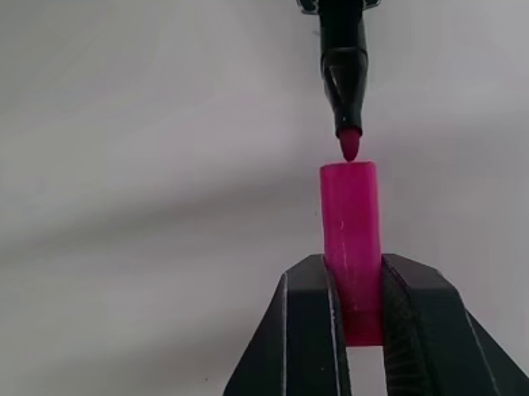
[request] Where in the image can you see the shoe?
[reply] No shoe in view
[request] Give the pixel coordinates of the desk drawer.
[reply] Can't see any desk drawer
